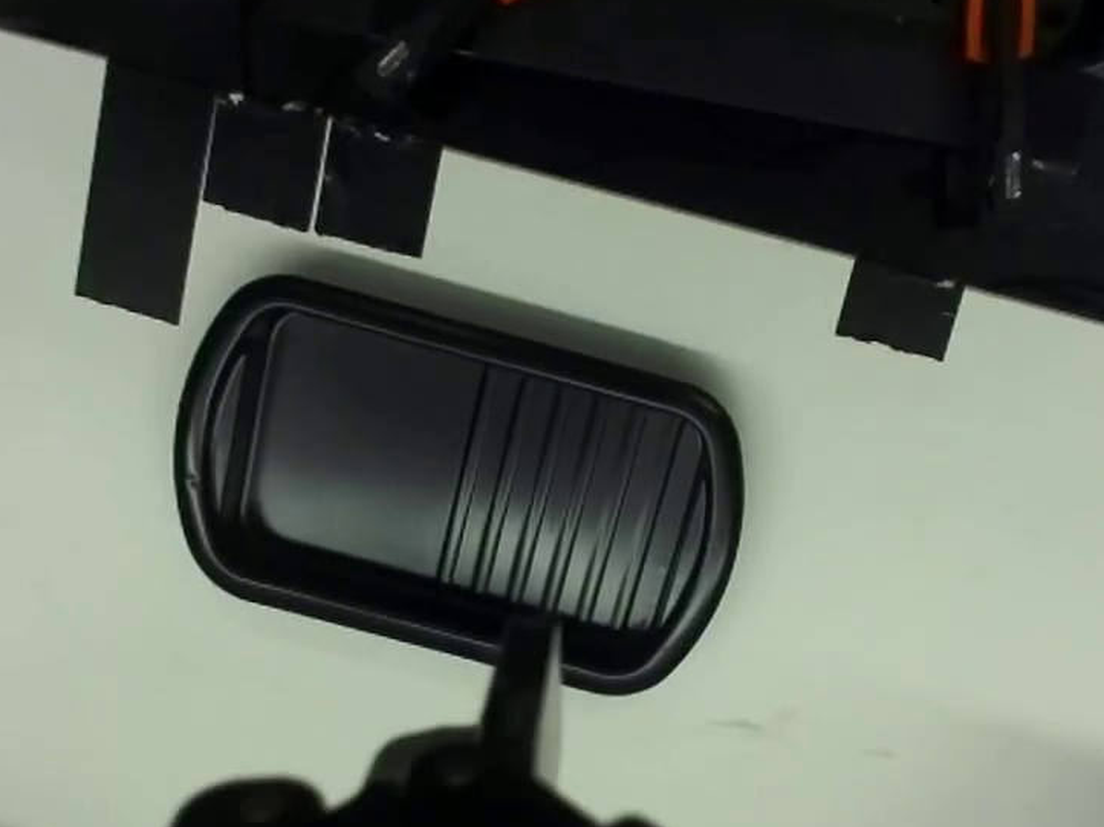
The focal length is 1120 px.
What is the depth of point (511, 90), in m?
0.552
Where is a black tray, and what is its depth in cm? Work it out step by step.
Location: (456, 471)
Endpoints: (180, 413), (734, 562)
Size in the image = sqrt((734 - 180)^2 + (562 - 413)^2) = 574 px
Real size ≈ 26.3 cm
Distance = focal length * real size / size in the image = 1120 * 26.3 / 574 = 51.3 cm
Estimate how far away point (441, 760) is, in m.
0.115
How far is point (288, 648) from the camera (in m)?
0.566
